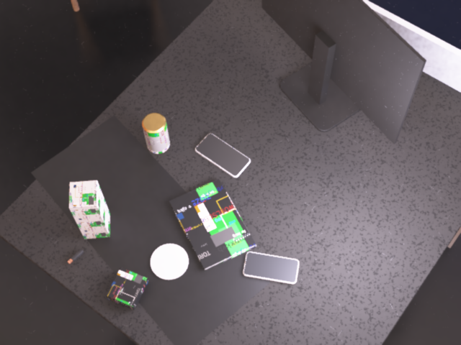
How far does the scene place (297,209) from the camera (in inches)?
77.90

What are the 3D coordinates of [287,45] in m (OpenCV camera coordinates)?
(0.176, -0.395, 2.245)

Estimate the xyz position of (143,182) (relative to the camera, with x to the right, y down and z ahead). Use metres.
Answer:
(-0.244, 0.027, 2.025)

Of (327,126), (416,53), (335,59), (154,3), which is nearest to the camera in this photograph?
(416,53)

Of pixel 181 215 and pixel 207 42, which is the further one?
pixel 207 42

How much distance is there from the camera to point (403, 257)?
1908mm

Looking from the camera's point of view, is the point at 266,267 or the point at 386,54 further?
the point at 266,267

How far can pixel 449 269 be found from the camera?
284.1 cm

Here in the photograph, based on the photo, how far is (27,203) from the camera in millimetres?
2001

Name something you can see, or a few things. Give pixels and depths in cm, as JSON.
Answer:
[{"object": "can", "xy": [155, 133], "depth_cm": 196.6}]

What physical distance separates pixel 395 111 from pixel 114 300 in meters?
0.862

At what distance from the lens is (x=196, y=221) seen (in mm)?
1951

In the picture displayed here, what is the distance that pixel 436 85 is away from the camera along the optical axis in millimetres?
2166

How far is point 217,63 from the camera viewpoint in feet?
7.271

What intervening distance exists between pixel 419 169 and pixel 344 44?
1.420ft

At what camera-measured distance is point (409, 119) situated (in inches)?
83.07

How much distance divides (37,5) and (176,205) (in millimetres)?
1955

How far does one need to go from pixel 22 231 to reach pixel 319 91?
91.7 cm
